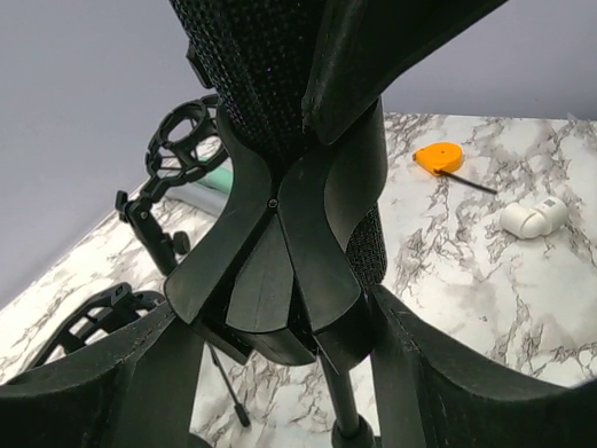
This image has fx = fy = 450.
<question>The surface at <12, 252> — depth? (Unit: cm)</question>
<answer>Approximately 63.4 centimetres.</answer>
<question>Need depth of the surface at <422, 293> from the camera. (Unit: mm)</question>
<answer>Approximately 488 millimetres.</answer>
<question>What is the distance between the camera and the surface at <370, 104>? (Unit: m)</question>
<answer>Approximately 0.128 metres.</answer>
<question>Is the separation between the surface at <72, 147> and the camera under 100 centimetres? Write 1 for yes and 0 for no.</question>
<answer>1</answer>
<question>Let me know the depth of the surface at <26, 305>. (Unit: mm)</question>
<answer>Approximately 618 millimetres.</answer>
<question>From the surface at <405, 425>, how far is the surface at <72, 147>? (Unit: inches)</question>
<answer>Approximately 28.6 inches.</answer>
